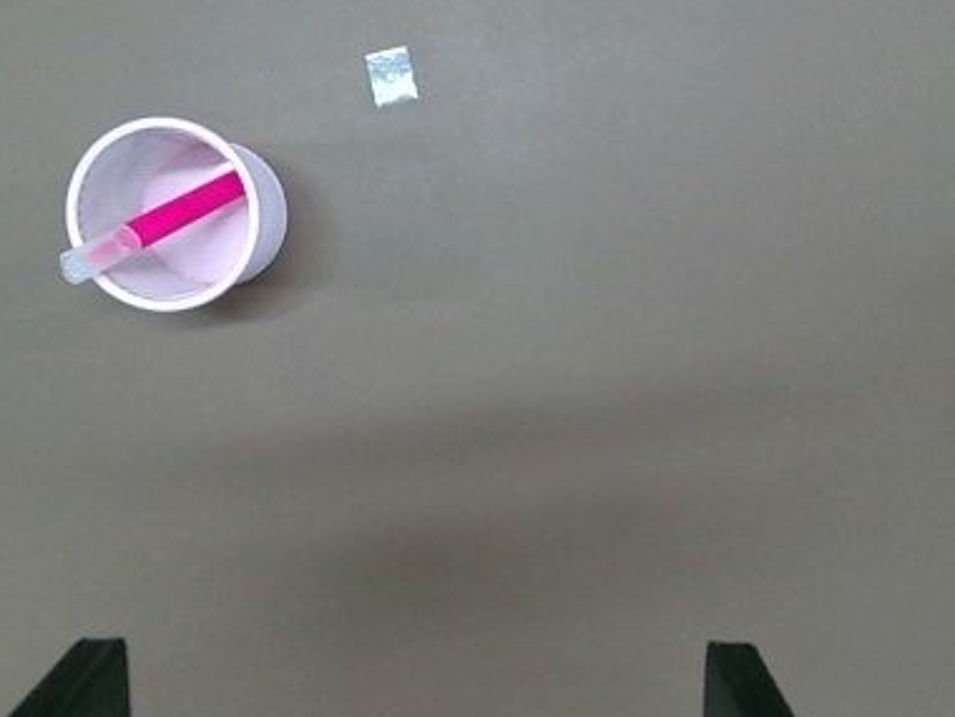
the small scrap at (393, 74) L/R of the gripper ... Left
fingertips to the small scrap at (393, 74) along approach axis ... 0.39 metres
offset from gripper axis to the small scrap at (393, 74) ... Left: 0.04 metres and up: 0.15 metres
